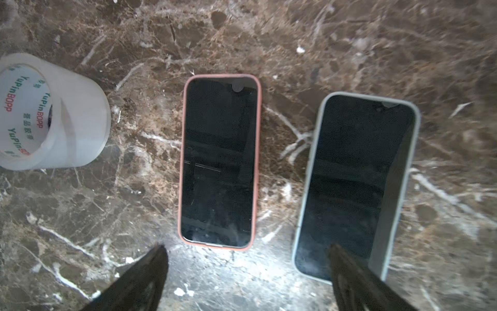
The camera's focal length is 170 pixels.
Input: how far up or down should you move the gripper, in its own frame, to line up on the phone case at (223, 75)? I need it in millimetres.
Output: 77 millimetres up.
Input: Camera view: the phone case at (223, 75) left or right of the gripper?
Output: left
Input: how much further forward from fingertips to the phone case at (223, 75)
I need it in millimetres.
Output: About 114 millimetres.
